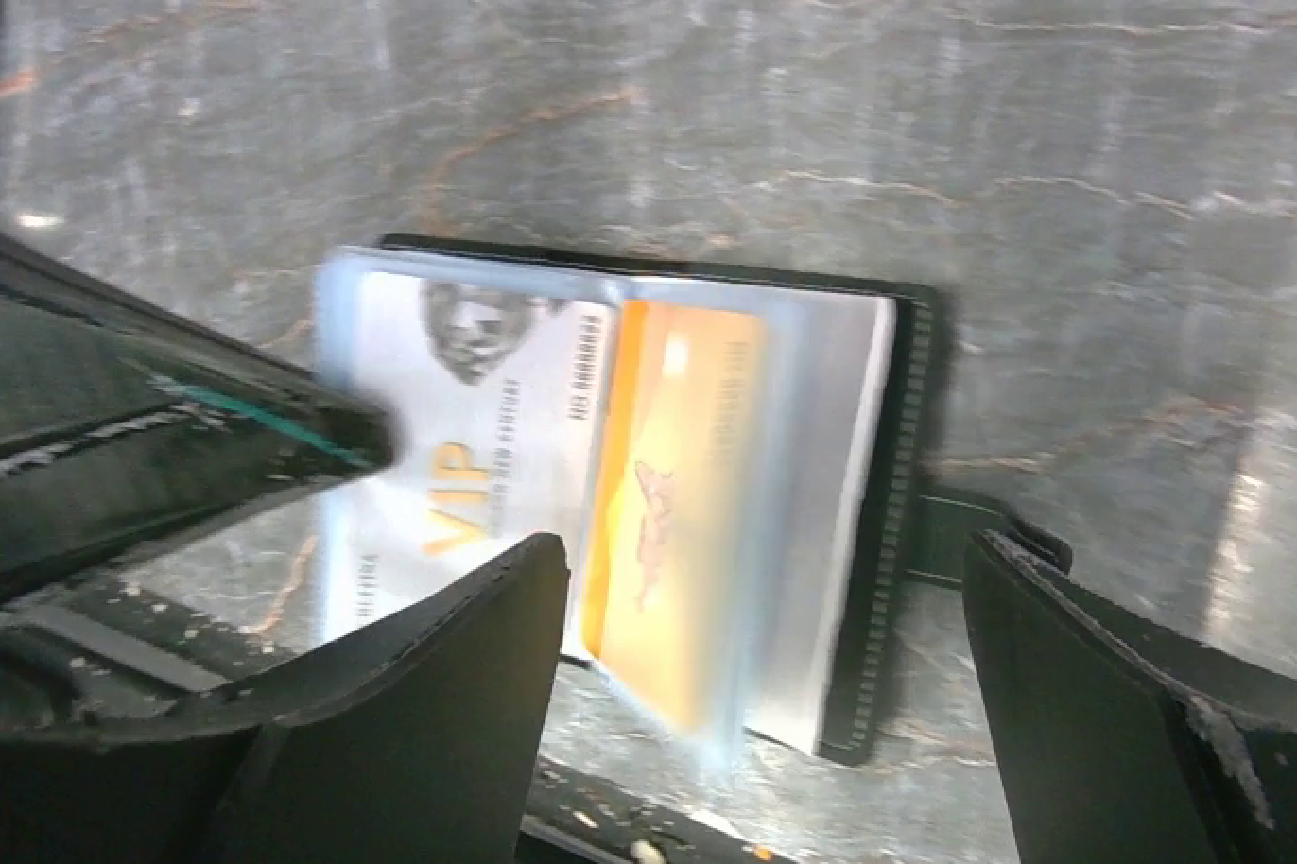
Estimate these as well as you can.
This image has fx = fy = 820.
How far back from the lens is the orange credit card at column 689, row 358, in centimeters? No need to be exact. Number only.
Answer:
18
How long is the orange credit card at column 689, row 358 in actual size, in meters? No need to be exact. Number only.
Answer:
0.09
